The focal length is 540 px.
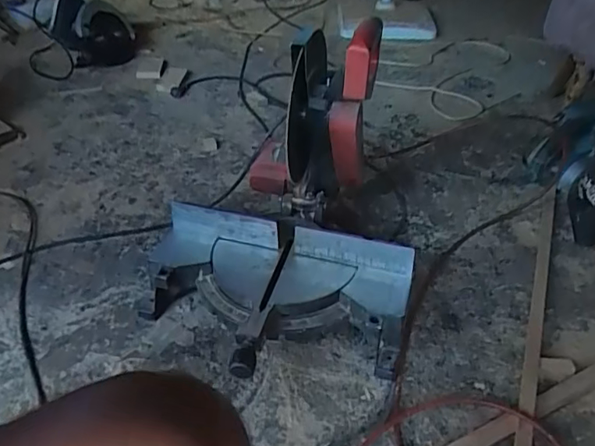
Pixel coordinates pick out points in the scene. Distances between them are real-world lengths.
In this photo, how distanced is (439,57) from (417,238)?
970 mm

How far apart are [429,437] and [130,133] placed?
1070 mm

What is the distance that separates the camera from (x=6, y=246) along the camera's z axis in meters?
1.074

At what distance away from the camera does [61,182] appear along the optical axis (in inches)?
49.56

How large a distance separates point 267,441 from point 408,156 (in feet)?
2.530

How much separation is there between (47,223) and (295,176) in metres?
0.551

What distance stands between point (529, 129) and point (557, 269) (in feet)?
1.697

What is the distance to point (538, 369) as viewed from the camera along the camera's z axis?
85.8 centimetres

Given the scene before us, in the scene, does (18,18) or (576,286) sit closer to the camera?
(576,286)

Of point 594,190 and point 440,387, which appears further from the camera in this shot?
point 594,190

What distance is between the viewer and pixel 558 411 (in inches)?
31.98

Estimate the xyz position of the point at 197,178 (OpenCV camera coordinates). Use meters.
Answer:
(-0.237, -0.105, 1.280)

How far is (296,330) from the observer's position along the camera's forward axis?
2.812ft

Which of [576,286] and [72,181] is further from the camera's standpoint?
[72,181]

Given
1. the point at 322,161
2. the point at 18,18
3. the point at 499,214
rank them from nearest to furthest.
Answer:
the point at 322,161
the point at 499,214
the point at 18,18

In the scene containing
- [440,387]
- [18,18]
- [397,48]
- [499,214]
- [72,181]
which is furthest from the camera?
[18,18]

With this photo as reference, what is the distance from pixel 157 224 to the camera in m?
1.155

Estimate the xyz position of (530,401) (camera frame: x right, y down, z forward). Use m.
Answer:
(0.354, 0.271, 0.819)

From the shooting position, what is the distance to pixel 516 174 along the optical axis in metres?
1.261

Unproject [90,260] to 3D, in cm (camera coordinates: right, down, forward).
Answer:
(-41.0, 7.3, 106.9)

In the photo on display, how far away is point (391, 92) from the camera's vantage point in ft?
4.764

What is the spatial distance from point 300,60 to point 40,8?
161.2 cm

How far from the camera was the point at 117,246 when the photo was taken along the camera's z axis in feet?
3.519
